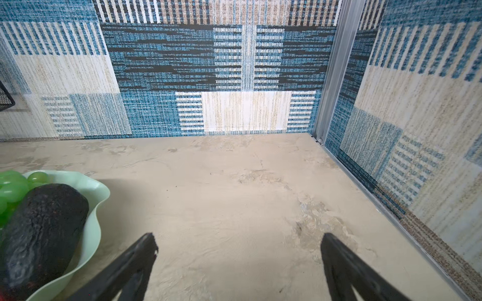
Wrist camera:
**How much lateral travel brings the tool tip in line with the avocado?**
Roughly 17 cm to the left.

**What's the approach distance from the fingertips to the avocado?**
Looks like 5 cm.

**From the tips of the fingers, how far forward along the approach axis is the fruit bowl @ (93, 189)?**
11 cm in the pointing direction.

**how far left or right do the fingers have to go to be in line with the fruit bowl**
Around 18 cm to the left.

